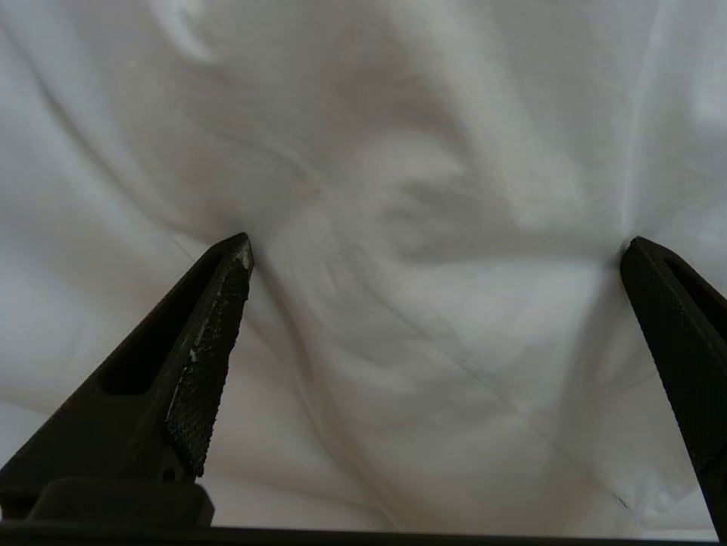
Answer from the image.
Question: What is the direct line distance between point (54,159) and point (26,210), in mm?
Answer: 18 millimeters

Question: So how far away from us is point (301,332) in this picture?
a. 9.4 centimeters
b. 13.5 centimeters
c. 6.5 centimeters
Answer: b. 13.5 centimeters

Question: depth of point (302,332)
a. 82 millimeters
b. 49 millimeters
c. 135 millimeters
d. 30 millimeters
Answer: c. 135 millimeters

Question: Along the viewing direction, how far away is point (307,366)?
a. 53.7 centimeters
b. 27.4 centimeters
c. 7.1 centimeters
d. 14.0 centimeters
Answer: d. 14.0 centimeters

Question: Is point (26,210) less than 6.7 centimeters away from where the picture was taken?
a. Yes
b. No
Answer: b. No

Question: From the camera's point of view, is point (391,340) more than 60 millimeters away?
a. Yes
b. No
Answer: a. Yes

